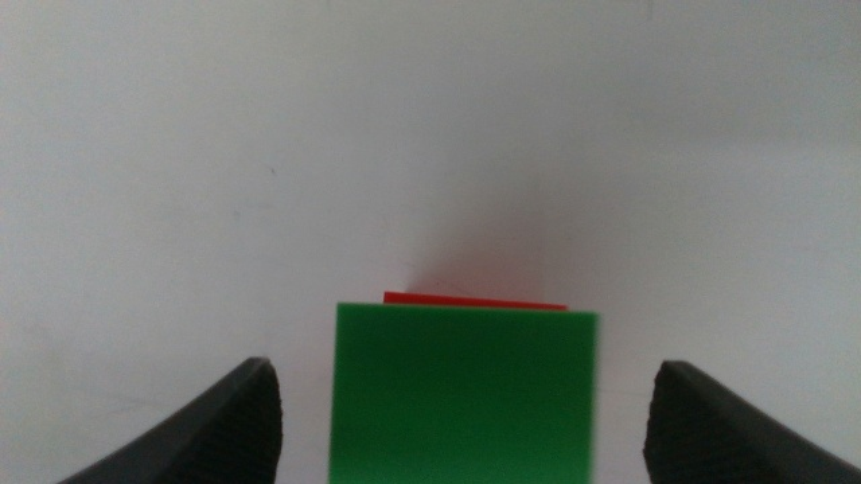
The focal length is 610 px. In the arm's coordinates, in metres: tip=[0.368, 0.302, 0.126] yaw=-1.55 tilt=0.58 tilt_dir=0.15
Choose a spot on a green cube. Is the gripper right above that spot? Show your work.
Green cube: pixel (463, 390)
Spot straight below the gripper: (459, 408)
Error right in the picture: about 0.000 m
Error up in the picture: about 0.004 m
Picture right, in the arm's axes = (cos(yaw), sin(yaw)) = (cos(-1.55), sin(-1.55)) = (0.021, -1.000)
Picture up, in the arm's axes = (-sin(yaw), cos(yaw)) = (1.000, 0.021)
Move = error right * picture right + error up * picture up = 0.000 * (0.021, -1.000) + 0.004 * (1.000, 0.021) = (0.004, 0.000) m
Target = tip + move = (0.368, 0.302) + (0.004, 0.000) = (0.372, 0.302) m
Distance to move = sqrt(0.004^2 + 0.000^2) = 0.004 m
Lined up (within 0.02 m)? 0.004 < 0.02, so yes
